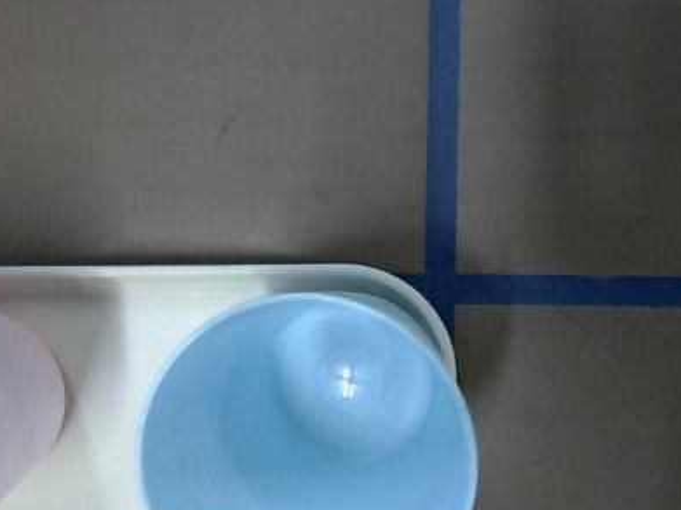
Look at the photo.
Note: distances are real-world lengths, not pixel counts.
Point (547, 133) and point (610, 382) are 8.3 cm apart.
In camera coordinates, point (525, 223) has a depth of 25.6 cm.
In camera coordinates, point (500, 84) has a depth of 25.3 cm.
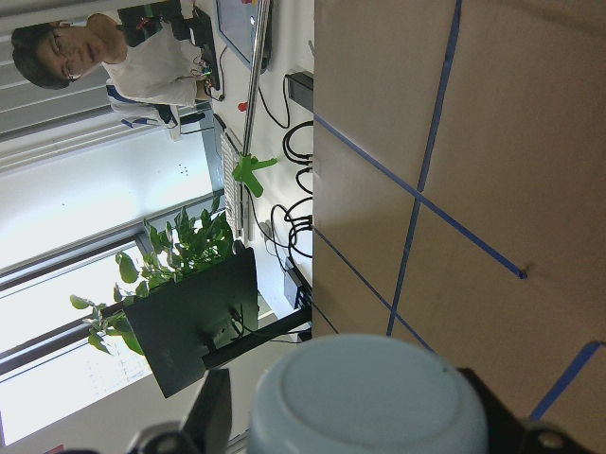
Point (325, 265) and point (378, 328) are 16.7 cm apart.
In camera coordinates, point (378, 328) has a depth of 78.7 cm.
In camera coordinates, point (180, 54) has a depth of 144.1 cm.
